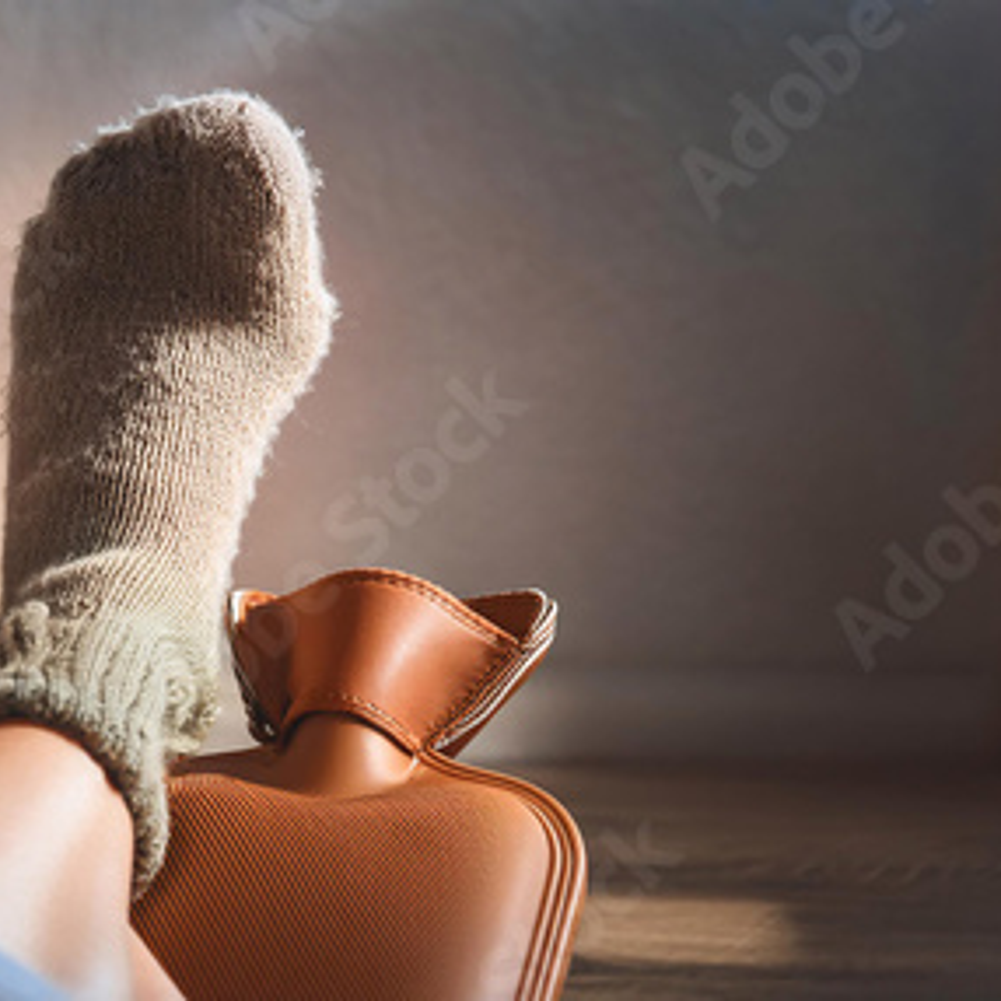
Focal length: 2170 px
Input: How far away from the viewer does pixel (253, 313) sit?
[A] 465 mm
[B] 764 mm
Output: [B] 764 mm
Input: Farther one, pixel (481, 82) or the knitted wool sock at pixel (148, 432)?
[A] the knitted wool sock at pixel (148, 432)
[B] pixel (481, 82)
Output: [B] pixel (481, 82)
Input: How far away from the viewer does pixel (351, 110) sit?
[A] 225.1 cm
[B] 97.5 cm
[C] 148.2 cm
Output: [B] 97.5 cm
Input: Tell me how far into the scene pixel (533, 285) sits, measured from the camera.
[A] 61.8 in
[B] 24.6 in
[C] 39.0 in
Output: [C] 39.0 in
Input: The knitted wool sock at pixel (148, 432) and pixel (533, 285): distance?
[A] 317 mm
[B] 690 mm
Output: [A] 317 mm
